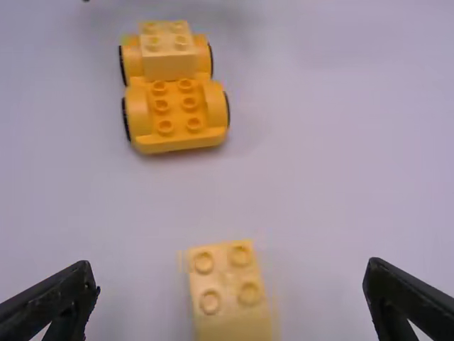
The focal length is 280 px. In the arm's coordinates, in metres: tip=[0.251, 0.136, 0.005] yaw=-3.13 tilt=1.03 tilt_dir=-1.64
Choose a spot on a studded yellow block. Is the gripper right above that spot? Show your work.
Studded yellow block: pixel (230, 308)
Where the gripper would land: (222, 289)
Error right in the picture ≈ 0.004 m
Error up in the picture ≈ -0.007 m
Picture right, in the arm's axes = (cos(yaw), sin(yaw)) = (cos(-3.13), sin(-3.13)) = (-1.000, -0.012)
Picture up, in the arm's axes = (-sin(yaw), cos(yaw)) = (0.012, -1.000)
Move = error right × picture right + error up × picture up = 0.004 × (-1.000, -0.012) + (-0.007) × (0.012, -1.000) = (-0.004, 0.007) m
Target = tip + move = (0.251, 0.136) + (-0.004, 0.007) = (0.247, 0.143) m
Distance to move = √((-0.004)² + 0.007²) = 0.008 m
Lined up (within 0.02 m)? 0.008 < 0.02, so yes
